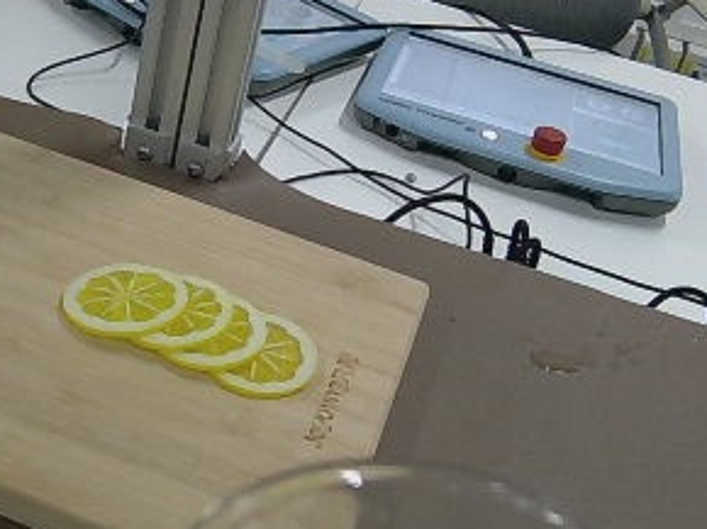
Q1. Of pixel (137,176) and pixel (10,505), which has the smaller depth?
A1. Pixel (10,505).

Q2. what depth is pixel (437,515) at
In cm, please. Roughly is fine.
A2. 16 cm.

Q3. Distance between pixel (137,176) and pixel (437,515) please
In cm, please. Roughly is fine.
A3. 52 cm.

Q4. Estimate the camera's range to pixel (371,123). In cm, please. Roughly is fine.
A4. 101 cm.

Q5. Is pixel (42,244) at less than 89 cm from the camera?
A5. Yes.

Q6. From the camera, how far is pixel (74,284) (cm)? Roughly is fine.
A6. 54 cm.

